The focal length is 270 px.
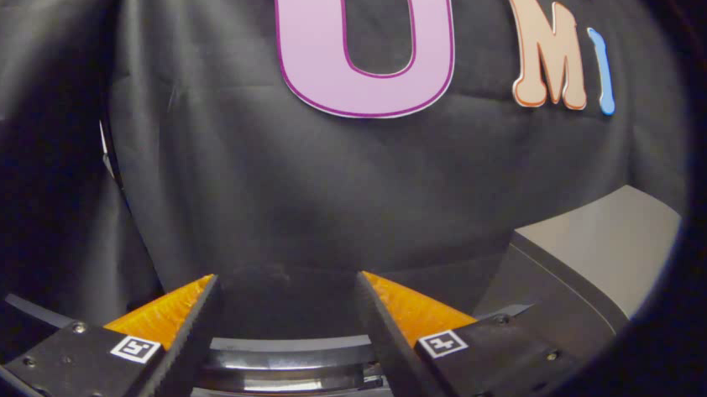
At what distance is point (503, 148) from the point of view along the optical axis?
0.368m

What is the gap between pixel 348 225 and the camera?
0.382 meters

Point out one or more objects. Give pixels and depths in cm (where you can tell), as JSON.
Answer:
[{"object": "washer", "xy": [287, 378]}, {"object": "black cloth wall", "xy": [253, 193], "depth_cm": 34.4}, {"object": "grey slab", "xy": [598, 252]}]

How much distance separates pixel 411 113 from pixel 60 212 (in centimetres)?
48.0

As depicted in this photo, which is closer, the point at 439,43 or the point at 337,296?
the point at 439,43

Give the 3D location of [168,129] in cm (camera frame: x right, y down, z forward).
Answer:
(-23.5, -9.9, 28.5)

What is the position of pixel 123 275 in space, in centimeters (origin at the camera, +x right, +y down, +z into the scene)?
(-33.1, 15.0, 29.2)

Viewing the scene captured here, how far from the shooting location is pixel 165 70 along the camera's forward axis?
0.831 ft

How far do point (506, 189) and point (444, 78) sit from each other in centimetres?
22.1

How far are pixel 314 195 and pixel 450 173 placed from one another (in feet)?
0.635

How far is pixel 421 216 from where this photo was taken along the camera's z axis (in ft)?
1.291

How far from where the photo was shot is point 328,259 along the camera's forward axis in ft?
1.306

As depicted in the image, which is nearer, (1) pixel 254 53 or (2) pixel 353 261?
(1) pixel 254 53

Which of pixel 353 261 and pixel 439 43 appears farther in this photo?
pixel 353 261

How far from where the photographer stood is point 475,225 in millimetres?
414

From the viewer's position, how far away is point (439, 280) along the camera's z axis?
0.447 metres

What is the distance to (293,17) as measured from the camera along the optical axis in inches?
10.21

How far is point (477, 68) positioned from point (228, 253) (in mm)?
466
